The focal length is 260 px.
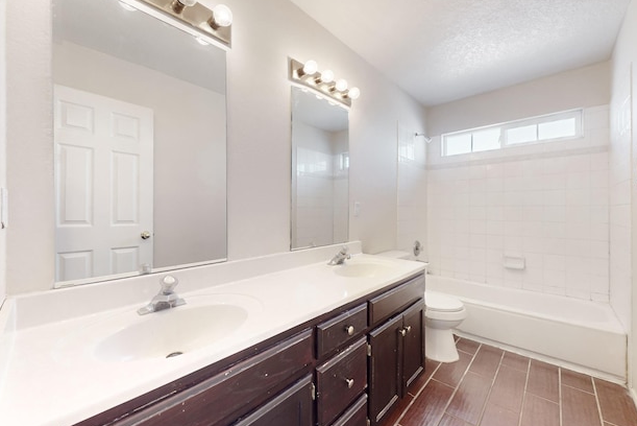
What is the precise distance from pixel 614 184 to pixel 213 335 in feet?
10.2

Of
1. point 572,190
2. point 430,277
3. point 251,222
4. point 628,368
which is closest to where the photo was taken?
point 251,222

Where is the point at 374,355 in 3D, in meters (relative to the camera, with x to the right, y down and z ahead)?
(0.27, 0.69, 1.29)

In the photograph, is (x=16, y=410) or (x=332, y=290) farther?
(x=332, y=290)

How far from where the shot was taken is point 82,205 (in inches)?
36.9

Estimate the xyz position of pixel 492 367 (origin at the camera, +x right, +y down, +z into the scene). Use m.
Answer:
(1.30, 1.15, 2.00)

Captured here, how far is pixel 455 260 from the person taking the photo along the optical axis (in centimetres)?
318

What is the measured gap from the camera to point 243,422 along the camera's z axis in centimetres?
73

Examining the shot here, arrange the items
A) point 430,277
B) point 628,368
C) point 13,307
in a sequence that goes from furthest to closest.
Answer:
1. point 430,277
2. point 628,368
3. point 13,307

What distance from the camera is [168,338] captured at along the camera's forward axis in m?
0.94

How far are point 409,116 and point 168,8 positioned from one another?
8.13 ft

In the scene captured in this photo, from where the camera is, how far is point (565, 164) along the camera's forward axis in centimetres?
255

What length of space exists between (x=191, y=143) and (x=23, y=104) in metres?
0.52

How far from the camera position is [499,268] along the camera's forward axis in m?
2.88

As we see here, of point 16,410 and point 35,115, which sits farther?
point 35,115

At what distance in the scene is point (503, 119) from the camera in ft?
9.24

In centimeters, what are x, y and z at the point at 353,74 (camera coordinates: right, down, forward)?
(29, -114, 214)

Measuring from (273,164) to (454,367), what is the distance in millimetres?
1977

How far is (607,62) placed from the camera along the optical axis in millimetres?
2316

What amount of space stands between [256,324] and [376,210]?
5.78ft

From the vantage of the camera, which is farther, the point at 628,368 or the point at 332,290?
the point at 628,368

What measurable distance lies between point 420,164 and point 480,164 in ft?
2.06

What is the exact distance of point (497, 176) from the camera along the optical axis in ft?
9.50
